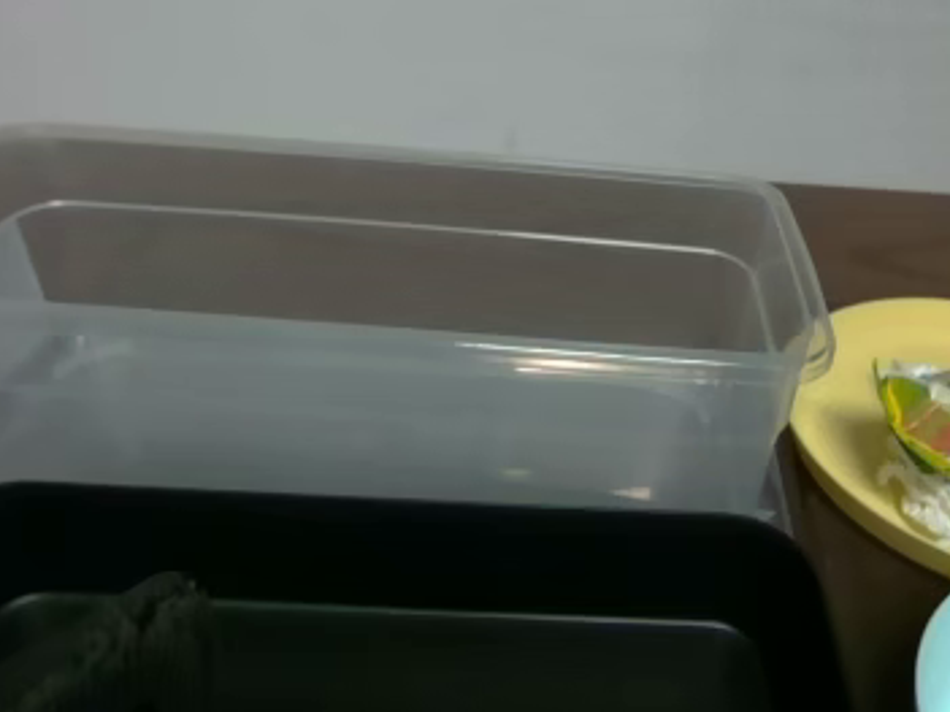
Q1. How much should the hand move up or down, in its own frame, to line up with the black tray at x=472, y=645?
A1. Move 6 inches down.

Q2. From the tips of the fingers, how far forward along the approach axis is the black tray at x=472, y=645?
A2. Roughly 5 inches.

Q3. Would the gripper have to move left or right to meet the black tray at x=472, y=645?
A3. Going by the photo, left.

